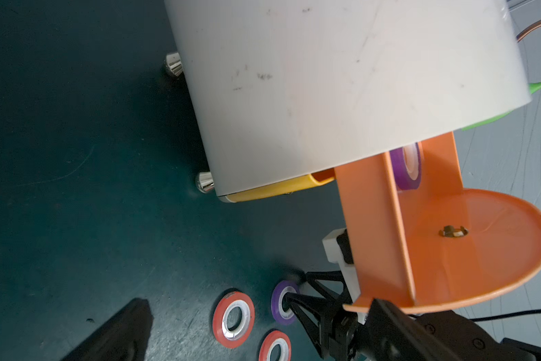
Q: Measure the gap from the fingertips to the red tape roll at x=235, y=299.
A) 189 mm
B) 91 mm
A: A) 189 mm
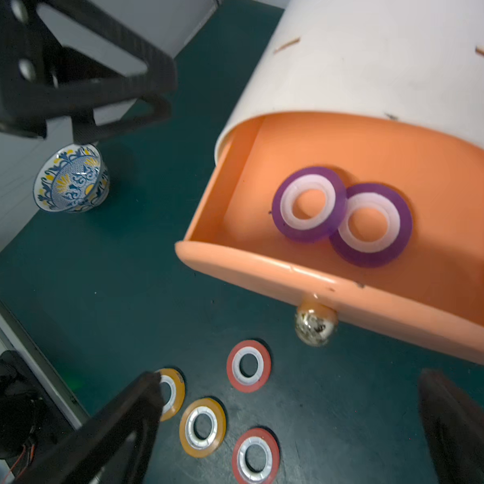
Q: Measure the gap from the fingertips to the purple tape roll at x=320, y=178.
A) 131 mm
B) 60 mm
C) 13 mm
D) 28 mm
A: A) 131 mm
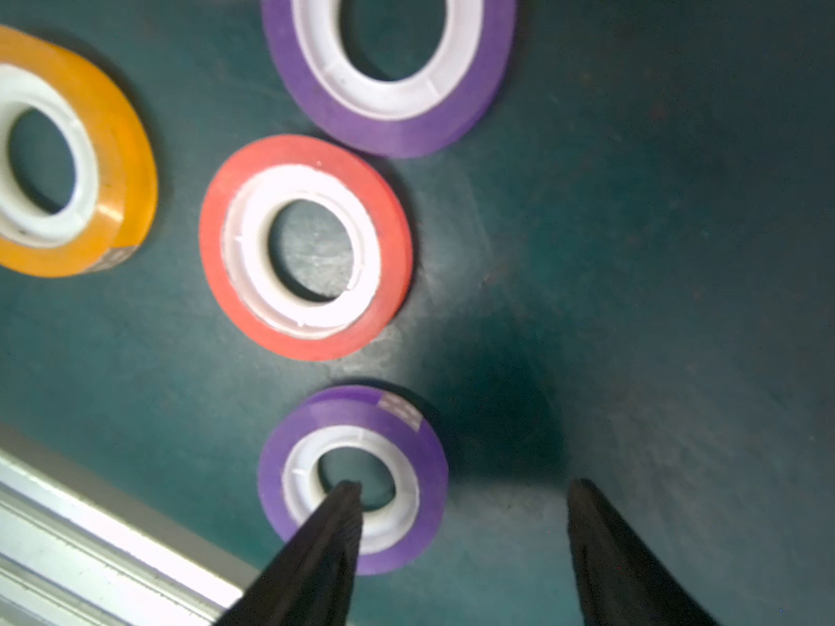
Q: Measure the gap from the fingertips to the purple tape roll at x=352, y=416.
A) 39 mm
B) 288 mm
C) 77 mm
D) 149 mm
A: A) 39 mm
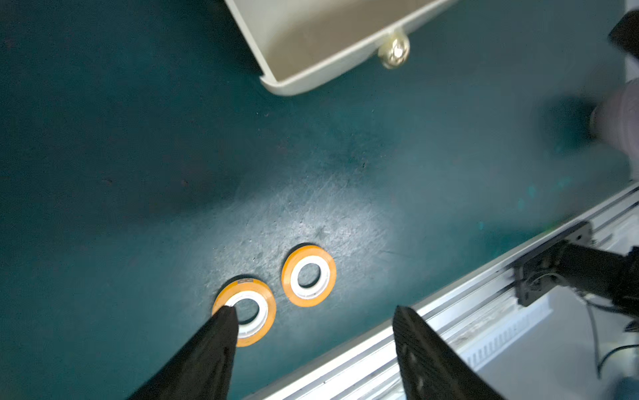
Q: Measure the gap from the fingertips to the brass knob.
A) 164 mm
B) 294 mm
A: A) 164 mm
